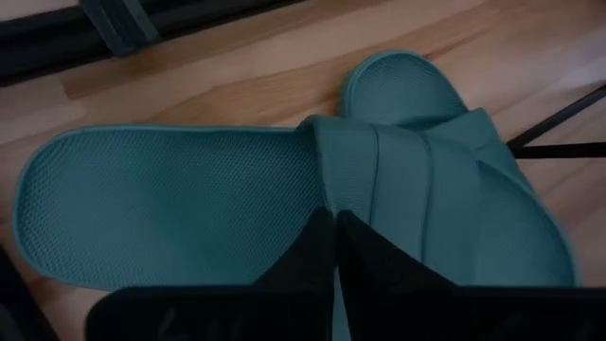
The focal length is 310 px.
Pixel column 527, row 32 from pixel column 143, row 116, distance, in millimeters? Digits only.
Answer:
343
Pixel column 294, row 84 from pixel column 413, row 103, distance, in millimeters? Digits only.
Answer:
84
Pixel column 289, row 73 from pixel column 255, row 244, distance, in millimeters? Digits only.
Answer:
115
